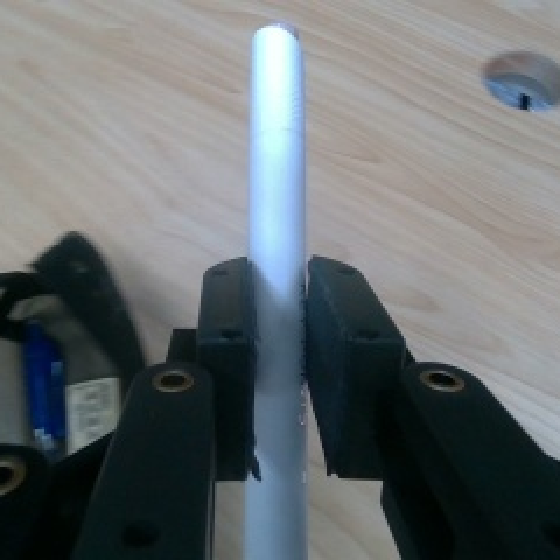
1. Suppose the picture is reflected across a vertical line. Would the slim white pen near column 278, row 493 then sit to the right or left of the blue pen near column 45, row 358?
Left.
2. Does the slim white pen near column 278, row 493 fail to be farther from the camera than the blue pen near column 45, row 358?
Yes.
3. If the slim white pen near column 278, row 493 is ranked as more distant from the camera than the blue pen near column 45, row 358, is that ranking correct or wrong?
Wrong.
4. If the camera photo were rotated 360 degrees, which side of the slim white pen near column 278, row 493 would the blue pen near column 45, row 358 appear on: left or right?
Left.
